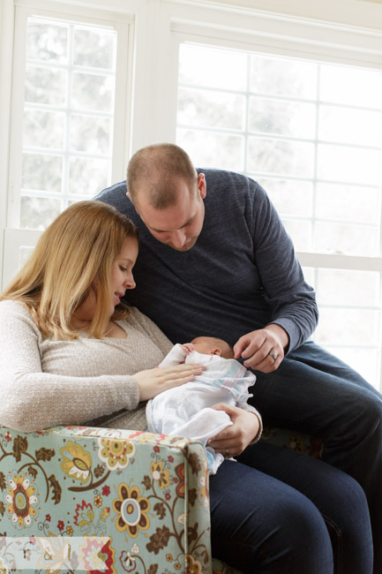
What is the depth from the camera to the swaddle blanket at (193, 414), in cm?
139.1
